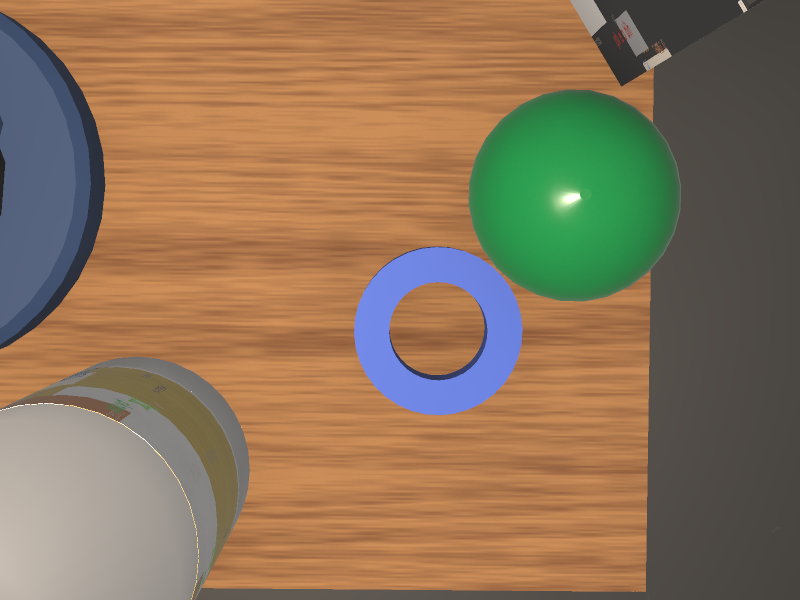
For this image, determine the depth of the ball located at [574, 195]. Round it. 51 centimeters
How far away from the viewer does the spot at [775, 138] sit? Round it. 58 centimeters
Which is the closer of the two, the spot at [203, 446] or the spot at [182, 37]? the spot at [203, 446]
camera to the spot at [587, 10] distance pls
Round it. 55 centimeters
Could you estimate how far the spot at [490, 370] is from the camera? Round it. 56 centimeters
What is the true 3D distance from the ball located at [574, 195] to the spot at [490, 370]? Round it. 8 centimeters
I want to know how far the spot at [222, 415] is from the camera. Round it. 55 centimeters
What's the z-distance of the spot at [14, 37] from the camera? Round it. 54 centimeters
